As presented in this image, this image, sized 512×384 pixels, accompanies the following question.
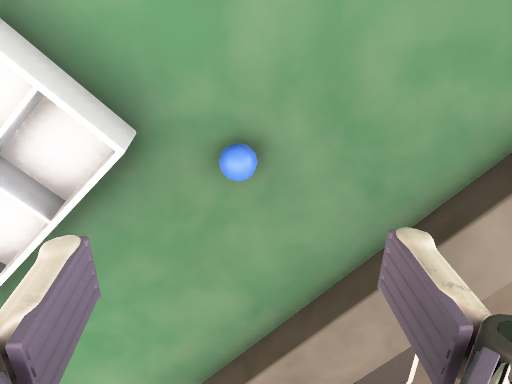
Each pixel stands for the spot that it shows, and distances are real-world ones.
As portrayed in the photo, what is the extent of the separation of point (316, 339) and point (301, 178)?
0.092m

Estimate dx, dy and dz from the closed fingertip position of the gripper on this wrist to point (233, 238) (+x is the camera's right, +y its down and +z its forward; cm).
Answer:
(-0.8, 0.2, 8.1)

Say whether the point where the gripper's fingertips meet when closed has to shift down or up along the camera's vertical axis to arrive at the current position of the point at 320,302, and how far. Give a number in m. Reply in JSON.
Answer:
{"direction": "down", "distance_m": 0.042}

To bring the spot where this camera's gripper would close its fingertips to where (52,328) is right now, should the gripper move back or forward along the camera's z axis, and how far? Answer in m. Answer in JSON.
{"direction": "back", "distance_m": 0.034}

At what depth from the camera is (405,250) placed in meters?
0.120

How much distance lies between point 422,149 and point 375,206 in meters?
0.038

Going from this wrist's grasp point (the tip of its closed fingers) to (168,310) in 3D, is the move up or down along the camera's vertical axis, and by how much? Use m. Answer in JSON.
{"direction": "down", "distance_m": 0.047}

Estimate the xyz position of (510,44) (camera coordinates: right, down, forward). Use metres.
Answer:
(0.114, -0.066, 0.177)

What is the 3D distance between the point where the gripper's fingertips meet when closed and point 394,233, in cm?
5.1

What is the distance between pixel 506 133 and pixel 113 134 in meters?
0.187

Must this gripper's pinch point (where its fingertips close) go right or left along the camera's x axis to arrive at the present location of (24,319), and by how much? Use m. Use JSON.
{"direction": "left", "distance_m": 0.050}

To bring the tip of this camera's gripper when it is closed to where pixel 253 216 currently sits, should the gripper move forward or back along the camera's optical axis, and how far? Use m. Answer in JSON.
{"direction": "forward", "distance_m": 0.076}

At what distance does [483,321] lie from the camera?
0.308 feet

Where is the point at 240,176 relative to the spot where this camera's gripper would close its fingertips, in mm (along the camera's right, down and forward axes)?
(-2, -30, 46)

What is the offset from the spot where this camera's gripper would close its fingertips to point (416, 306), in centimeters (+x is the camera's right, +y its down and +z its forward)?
(5.0, 0.9, -2.2)

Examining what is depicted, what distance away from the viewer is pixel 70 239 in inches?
4.75

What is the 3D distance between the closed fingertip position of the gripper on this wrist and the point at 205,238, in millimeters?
83

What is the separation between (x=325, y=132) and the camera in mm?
191

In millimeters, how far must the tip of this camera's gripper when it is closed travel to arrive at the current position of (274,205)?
77

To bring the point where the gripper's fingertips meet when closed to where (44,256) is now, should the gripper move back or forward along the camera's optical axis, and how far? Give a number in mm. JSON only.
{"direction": "back", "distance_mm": 20}
